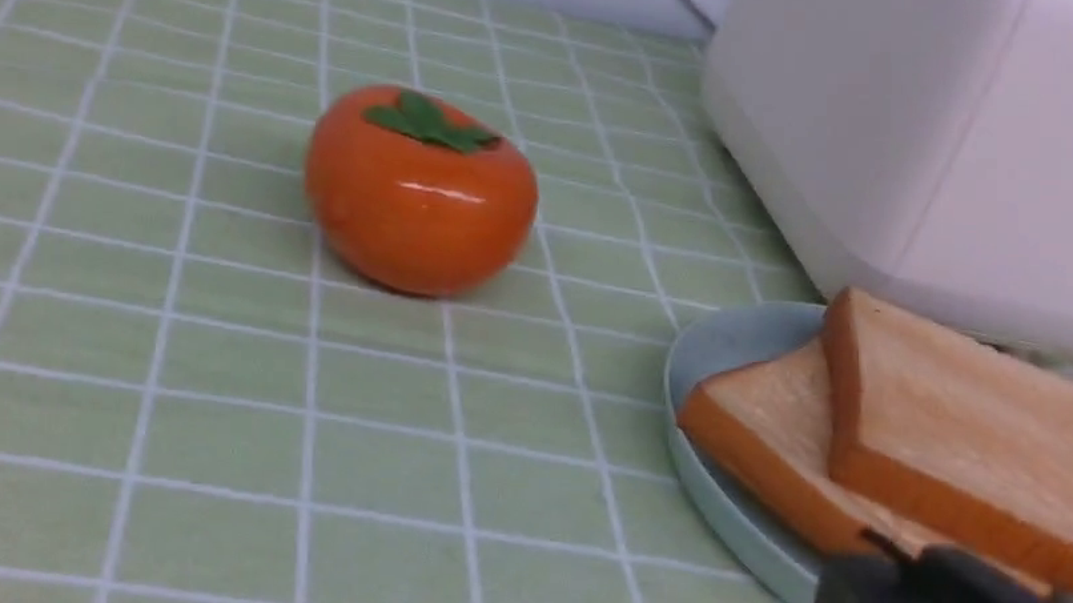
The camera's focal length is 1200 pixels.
Q1. At what distance from the camera does the persimmon at (418, 180) appear, in cm?
A1. 39.6 cm

Q2. the persimmon at (418, 180) how wide
(in cm)
A2. 8.1 cm

